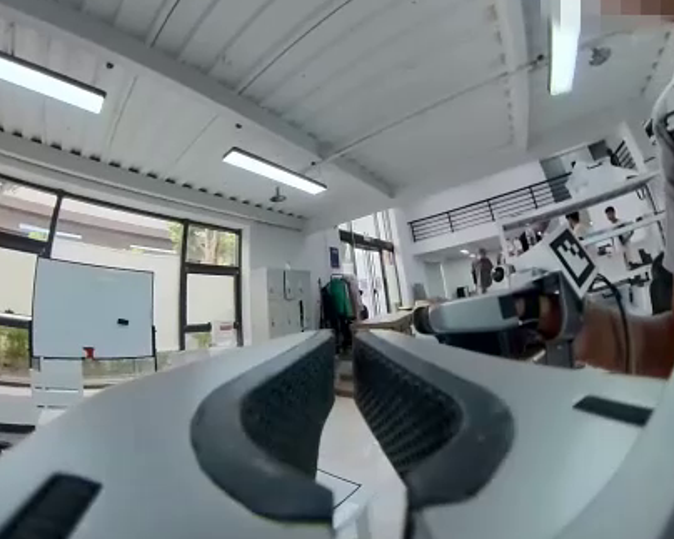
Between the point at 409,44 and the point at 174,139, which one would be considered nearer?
the point at 409,44

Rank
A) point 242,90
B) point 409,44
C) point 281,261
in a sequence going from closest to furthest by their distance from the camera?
1. point 409,44
2. point 242,90
3. point 281,261

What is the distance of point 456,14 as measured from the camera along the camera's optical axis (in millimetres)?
982

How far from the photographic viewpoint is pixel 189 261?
3.317m

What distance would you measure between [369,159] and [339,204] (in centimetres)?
146.9

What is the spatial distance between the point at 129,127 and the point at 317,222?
331.9 centimetres

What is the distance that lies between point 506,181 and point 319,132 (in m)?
7.119

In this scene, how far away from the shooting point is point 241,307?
383.4 centimetres

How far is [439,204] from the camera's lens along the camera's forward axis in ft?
21.223

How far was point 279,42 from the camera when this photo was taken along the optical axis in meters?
1.161

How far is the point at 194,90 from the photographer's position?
4.109ft

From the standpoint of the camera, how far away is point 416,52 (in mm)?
1310

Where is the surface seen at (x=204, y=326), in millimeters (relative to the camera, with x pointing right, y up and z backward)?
(-1848, -855, -3384)

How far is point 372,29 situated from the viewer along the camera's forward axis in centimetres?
112.0

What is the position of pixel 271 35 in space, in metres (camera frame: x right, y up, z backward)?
(-0.419, 1.416, -1.107)

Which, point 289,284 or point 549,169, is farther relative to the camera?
point 549,169

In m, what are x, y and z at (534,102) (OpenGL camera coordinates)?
(2.072, 1.598, -1.816)

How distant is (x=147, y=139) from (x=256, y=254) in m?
2.338

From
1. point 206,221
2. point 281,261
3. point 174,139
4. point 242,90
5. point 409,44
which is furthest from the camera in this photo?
point 281,261

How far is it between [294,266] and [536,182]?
7589 mm

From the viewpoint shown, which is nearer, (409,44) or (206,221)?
(409,44)

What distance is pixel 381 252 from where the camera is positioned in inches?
236.88

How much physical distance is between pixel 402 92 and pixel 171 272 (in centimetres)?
351.3
